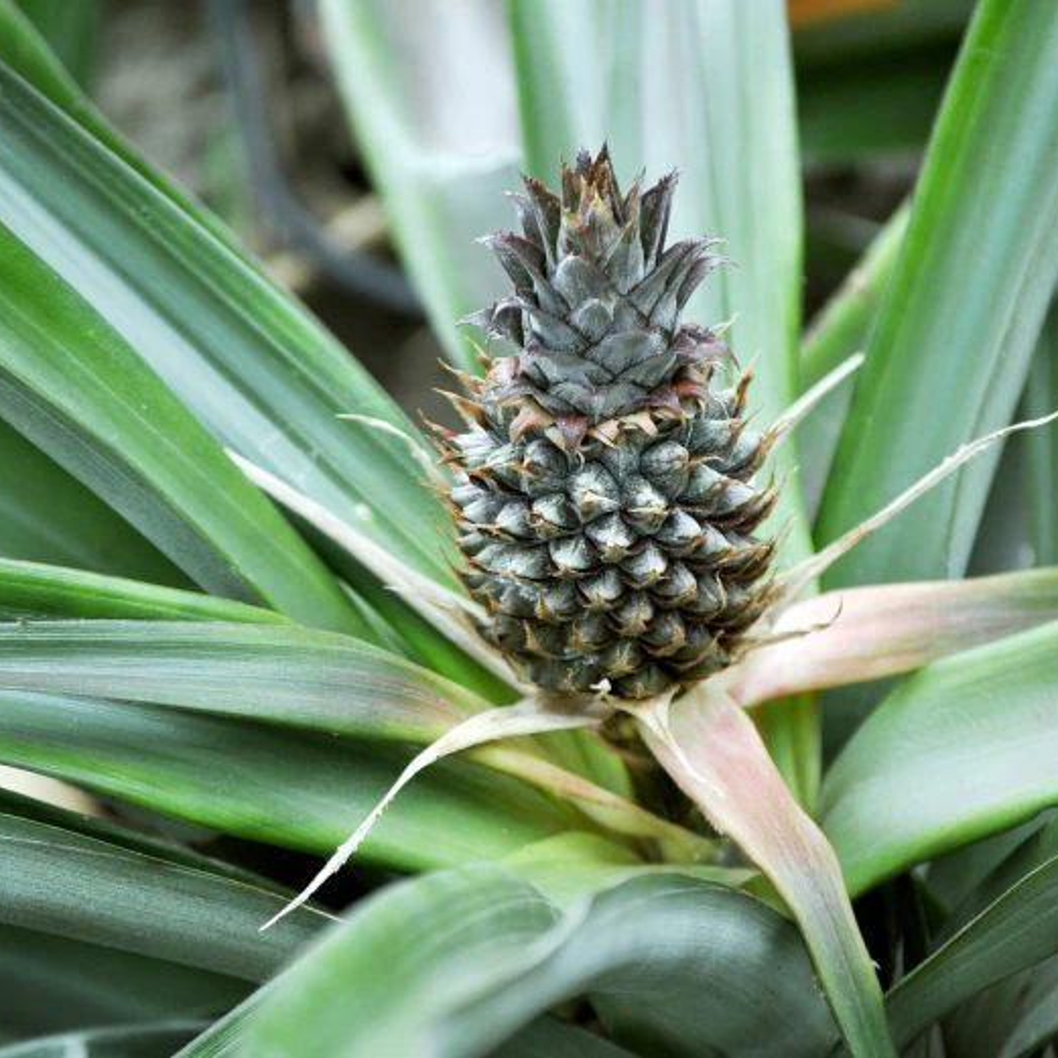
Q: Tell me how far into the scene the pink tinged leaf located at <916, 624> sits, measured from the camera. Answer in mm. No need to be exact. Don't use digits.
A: five hundred eighty-nine millimetres
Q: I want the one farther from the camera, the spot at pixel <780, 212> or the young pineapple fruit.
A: the spot at pixel <780, 212>
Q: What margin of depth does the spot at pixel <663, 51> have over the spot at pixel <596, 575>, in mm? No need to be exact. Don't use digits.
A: one hundred twenty-two millimetres
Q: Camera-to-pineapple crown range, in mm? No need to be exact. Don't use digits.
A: five hundred thirty millimetres
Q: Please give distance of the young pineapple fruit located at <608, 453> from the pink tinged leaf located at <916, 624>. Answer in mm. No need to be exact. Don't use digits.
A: one hundred ten millimetres
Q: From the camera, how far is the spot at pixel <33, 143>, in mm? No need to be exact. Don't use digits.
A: five hundred ninety-four millimetres
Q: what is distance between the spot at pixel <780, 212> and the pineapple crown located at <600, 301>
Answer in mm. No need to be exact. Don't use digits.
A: one hundred forty-one millimetres
